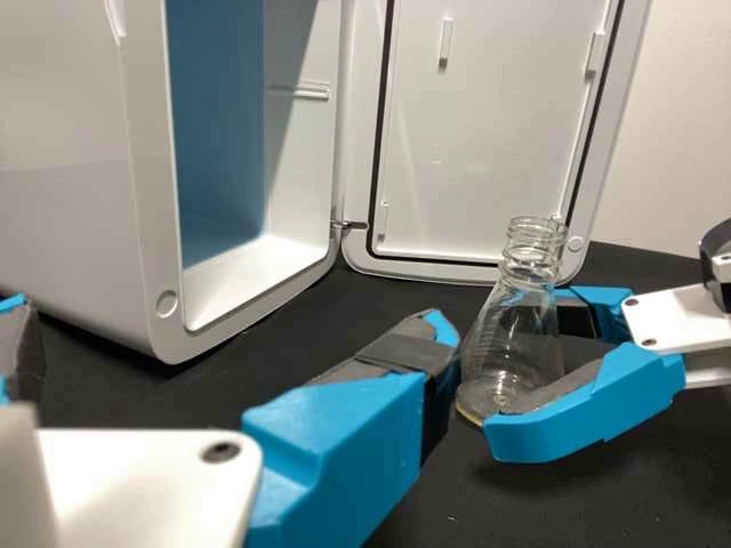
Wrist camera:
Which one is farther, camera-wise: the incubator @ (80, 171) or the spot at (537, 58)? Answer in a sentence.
The spot at (537, 58) is farther.
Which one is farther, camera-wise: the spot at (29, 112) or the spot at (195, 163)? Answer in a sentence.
The spot at (195, 163) is farther.
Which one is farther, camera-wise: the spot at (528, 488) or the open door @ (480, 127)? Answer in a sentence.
The open door @ (480, 127) is farther.
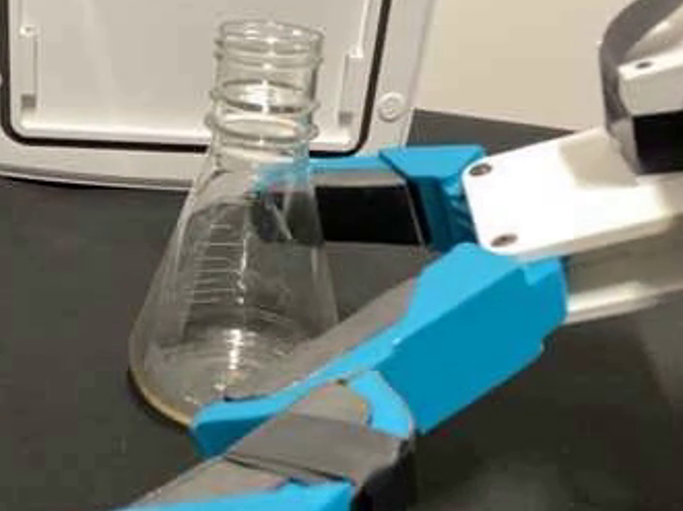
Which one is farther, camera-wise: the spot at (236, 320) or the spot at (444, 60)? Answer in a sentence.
The spot at (444, 60) is farther.
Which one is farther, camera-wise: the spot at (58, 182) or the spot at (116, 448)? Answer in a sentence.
The spot at (58, 182) is farther.
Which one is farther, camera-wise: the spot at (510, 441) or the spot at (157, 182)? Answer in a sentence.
The spot at (157, 182) is farther.
